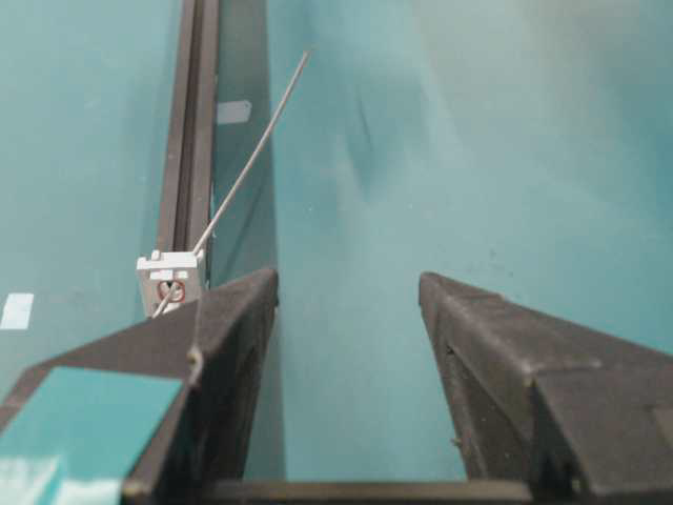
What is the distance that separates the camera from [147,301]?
0.23 m

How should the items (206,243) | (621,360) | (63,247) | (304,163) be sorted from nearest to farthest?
(621,360) < (206,243) < (63,247) < (304,163)

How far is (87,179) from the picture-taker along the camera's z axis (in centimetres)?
32.8

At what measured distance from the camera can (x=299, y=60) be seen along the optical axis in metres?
0.41

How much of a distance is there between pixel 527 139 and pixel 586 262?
0.290 ft

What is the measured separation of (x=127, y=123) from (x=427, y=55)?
7.29 inches

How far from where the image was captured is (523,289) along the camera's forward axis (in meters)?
0.30

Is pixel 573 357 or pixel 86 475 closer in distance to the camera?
pixel 86 475

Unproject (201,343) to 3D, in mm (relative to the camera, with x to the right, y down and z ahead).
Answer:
(-18, 11, 94)

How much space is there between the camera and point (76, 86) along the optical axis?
374 mm

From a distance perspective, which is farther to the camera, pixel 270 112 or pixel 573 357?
pixel 270 112

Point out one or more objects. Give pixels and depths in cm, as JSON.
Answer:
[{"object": "block", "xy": [168, 281], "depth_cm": 22.2}]

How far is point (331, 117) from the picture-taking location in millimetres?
374

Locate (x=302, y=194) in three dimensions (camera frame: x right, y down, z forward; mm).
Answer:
(-15, -33, 334)

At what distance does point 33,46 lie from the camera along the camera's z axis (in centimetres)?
39.4

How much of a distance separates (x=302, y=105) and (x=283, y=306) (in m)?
0.14

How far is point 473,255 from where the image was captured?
1.038 feet

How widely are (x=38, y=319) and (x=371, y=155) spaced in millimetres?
179
